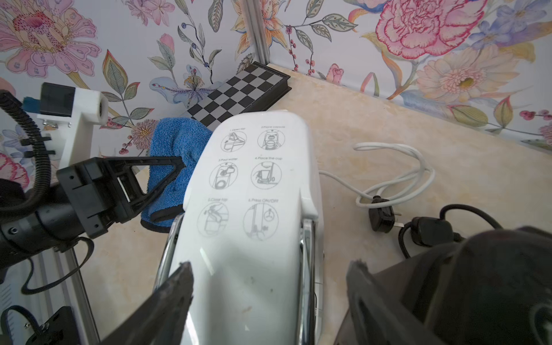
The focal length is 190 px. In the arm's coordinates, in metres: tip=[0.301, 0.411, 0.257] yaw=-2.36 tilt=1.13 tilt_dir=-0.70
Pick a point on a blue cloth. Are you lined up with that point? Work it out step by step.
Blue cloth: at (173, 143)
Spot straight below the gripper: (274, 279)
Offset right in the picture ≈ -0.129 m
Offset up in the picture ≈ 0.143 m
Picture right, in the arm's axes = (cos(yaw), sin(yaw)) = (cos(-2.36), sin(-2.36)) = (-0.710, -0.704)
Picture up, in the arm's axes = (-sin(yaw), cos(yaw)) = (0.704, -0.710)
Move = offset right × picture right + offset up × picture up = -0.129 × (-0.710, -0.704) + 0.143 × (0.704, -0.710) = (0.192, -0.011) m
New position = tip + move = (0.301, 0.411) + (0.192, -0.011) = (0.493, 0.400) m
Length of the move = √(0.192² + (-0.011)²) = 0.192 m
Lined up (within 0.02 m)? 0.192 ≥ 0.02, so no
